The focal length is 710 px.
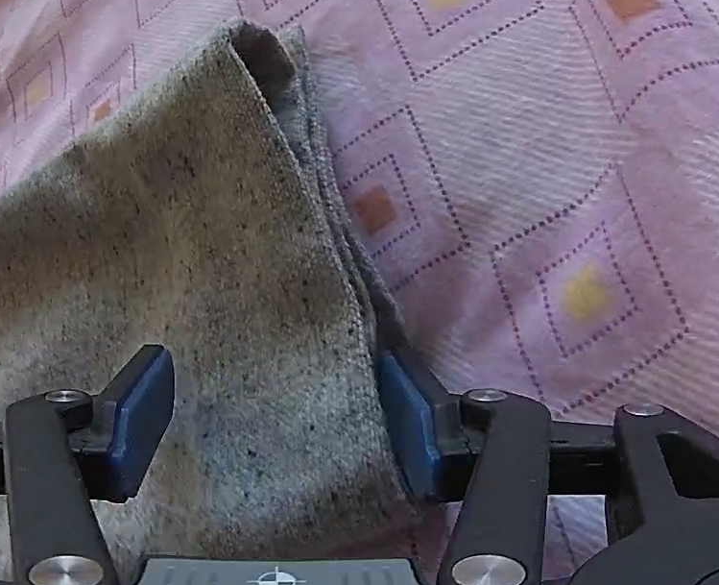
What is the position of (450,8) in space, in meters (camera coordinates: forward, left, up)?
(0.171, -0.024, 0.071)

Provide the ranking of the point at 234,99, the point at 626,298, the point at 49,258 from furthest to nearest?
the point at 49,258
the point at 234,99
the point at 626,298

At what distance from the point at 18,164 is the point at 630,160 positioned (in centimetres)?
22.9

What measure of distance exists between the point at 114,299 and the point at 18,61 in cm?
17.2

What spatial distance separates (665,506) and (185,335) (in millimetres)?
115

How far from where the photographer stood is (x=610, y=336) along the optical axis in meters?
0.133

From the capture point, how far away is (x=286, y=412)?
0.454 feet

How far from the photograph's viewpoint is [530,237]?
0.481ft

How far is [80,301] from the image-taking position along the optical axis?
0.181 metres

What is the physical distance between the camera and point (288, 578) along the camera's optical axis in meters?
0.060

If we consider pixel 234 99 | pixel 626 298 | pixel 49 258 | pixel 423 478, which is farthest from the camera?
pixel 49 258

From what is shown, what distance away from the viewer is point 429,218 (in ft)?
0.526

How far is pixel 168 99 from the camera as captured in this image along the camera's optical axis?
16.1 cm

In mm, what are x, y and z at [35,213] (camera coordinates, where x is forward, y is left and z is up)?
(187, 92, 21)

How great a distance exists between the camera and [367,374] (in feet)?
0.431

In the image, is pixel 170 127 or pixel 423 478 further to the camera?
pixel 170 127

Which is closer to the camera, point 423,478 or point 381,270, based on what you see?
point 423,478

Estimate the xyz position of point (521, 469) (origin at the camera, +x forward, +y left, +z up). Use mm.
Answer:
(81, -19, -21)

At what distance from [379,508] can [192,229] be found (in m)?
0.077

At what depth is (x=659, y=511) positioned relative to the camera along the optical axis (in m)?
0.069

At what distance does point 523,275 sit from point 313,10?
0.336 feet

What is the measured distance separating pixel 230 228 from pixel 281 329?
0.027 metres

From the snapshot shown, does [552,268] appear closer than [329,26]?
Yes
